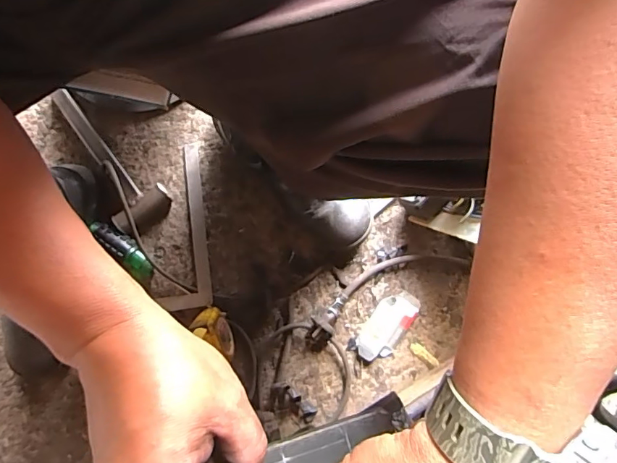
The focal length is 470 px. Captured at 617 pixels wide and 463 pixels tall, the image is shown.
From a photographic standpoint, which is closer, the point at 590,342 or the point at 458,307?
the point at 590,342

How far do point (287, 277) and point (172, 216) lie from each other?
0.624 ft

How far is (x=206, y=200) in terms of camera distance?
68.5cm

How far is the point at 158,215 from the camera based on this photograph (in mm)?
682

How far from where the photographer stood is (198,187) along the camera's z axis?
2.261ft

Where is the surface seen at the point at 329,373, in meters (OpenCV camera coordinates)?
(0.029, 0.199, 0.653)

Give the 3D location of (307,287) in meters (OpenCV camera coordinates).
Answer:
(-0.002, 0.081, 0.673)

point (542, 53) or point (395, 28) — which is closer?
point (542, 53)

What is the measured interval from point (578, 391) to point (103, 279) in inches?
8.92

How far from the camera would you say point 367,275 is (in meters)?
0.67

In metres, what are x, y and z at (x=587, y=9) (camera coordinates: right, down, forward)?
(0.097, -0.077, 0.161)

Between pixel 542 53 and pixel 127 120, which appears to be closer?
pixel 542 53

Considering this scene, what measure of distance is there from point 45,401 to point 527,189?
0.70 m

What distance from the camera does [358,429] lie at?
0.29 meters

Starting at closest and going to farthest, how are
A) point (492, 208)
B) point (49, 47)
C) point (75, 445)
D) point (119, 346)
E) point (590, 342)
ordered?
point (590, 342)
point (492, 208)
point (119, 346)
point (49, 47)
point (75, 445)

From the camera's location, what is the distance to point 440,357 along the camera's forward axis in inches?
25.72

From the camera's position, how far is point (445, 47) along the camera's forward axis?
0.768ft

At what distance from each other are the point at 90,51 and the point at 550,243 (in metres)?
0.37

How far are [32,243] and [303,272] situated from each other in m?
0.46

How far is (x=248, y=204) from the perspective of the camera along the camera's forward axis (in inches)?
27.06

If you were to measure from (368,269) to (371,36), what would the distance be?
442 millimetres

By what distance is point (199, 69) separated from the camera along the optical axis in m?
0.35

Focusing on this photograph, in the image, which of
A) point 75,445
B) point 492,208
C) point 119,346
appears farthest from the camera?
point 75,445
